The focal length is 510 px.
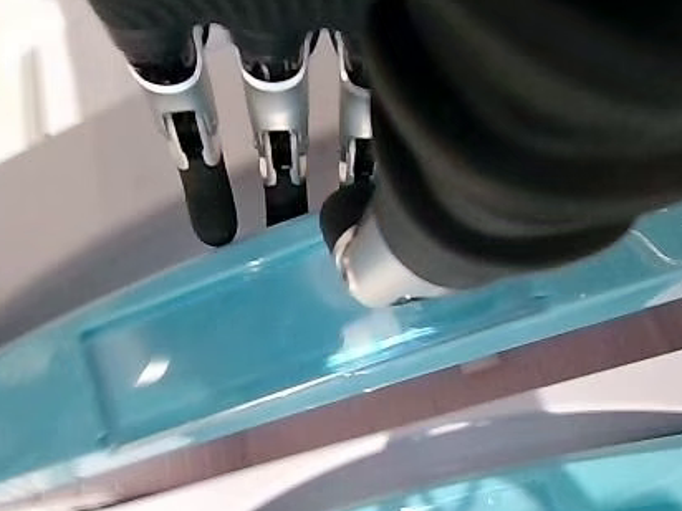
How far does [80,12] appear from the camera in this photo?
18.63 inches

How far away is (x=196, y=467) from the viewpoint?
264mm

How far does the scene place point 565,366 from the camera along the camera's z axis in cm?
22.8

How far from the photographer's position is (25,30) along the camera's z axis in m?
0.49

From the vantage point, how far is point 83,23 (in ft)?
1.52

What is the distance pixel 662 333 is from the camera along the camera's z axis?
0.22 metres

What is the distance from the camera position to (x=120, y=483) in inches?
10.84

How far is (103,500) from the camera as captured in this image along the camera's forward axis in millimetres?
277

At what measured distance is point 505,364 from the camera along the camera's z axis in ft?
0.77
